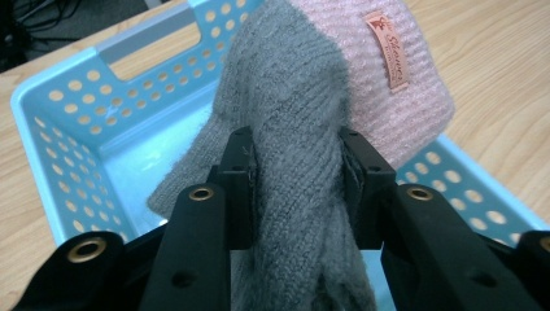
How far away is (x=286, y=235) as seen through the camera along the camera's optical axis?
8.3 cm

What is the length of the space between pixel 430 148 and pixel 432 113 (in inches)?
2.15

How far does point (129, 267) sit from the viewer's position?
2.53 inches

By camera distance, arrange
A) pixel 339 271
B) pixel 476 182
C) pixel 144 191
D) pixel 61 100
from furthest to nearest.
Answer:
1. pixel 144 191
2. pixel 61 100
3. pixel 476 182
4. pixel 339 271

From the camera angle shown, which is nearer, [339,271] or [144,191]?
[339,271]

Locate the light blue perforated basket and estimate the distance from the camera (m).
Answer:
[59,122], 0.219 m

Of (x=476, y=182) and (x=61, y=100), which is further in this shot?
(x=61, y=100)

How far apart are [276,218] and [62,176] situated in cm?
16.5

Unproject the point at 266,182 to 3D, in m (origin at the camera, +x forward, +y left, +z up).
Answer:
(0.089, 0.003, -0.008)

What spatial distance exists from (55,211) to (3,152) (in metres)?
0.180

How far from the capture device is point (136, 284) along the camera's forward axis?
0.064 metres

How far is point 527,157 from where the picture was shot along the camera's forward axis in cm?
24.3

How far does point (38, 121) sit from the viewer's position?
7.62 inches

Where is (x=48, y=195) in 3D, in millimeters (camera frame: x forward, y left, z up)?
(154, 125, -22)

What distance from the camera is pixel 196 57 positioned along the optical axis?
25.5cm

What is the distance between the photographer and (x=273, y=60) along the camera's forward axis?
93mm

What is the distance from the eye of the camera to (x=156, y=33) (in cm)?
21.9

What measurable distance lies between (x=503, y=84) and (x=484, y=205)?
0.617 feet
